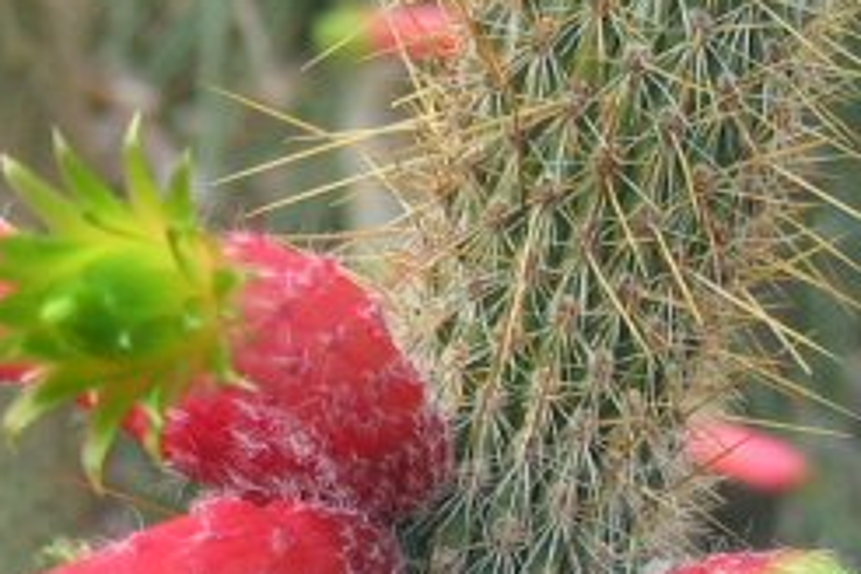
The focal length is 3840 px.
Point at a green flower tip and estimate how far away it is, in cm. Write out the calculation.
Position in the image: (106, 299)
Edge pixels: (89, 474), (134, 127)
Size in pixels = sqrt((134 - 89)^2 + (474 - 127)^2) = 350 px
Physical size ≈ 1.5 cm
Depth = focal length * physical size / size in pixels = 3840 * 1.5 / 350 = 16.5 cm
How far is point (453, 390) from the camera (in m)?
0.205
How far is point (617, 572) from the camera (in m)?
0.206
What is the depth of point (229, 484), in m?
0.196
